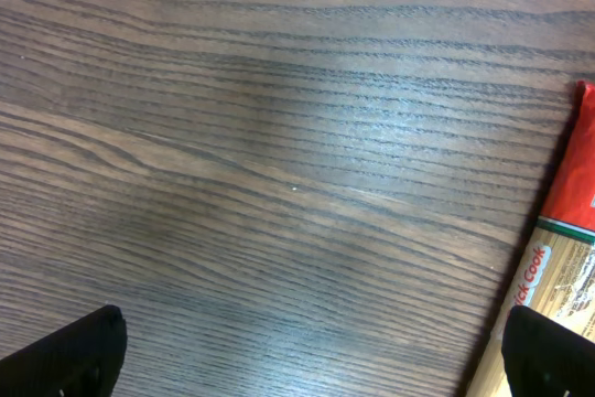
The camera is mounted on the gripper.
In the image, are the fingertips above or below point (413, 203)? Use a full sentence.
In the image, the fingertips are below point (413, 203).

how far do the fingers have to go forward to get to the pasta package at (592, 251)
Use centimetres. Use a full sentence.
Only counting the approach direction, the pasta package at (592, 251) is forward of the fingertip plane by 6.7 centimetres.

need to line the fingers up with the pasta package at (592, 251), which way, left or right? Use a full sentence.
Aligning the TCP with the pasta package at (592, 251) requires a shift to the right.

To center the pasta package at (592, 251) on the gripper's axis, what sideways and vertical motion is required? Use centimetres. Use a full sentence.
Aligning the claw with the pasta package at (592, 251) in the gripper's frame takes 13.3 centimetres to the right and 2.2 centimetres down.

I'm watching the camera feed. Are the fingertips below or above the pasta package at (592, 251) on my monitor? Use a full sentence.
In the photo, the fingertips are below the pasta package at (592, 251).

